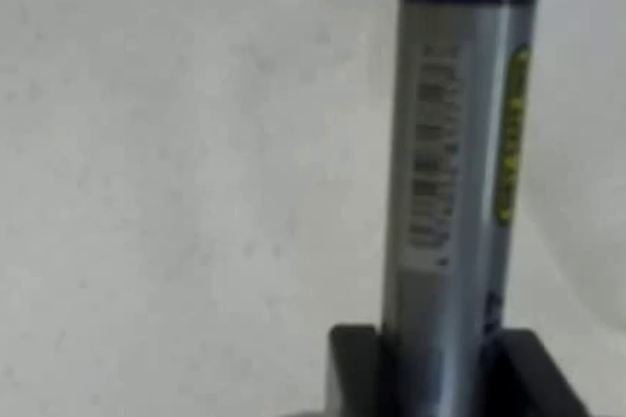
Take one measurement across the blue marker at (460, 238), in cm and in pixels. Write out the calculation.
Real span ≈ 1.7 cm
Edges: (387, 232), (508, 243)
Span in the image = √((508 − 387)² + (243 − 232)²) = 121 px
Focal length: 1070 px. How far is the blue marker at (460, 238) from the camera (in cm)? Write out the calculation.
Distance = focal length × real span ÷ span in the image = 1070 × 1.7 ÷ 121 = 15.0 cm
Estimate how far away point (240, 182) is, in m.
0.319
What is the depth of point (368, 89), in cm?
29.8
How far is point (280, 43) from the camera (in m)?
0.301
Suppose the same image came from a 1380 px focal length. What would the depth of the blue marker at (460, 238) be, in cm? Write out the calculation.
Distance = focal length × real span ÷ span in the image = 1380 × 1.7 ÷ 121 = 19.4 cm
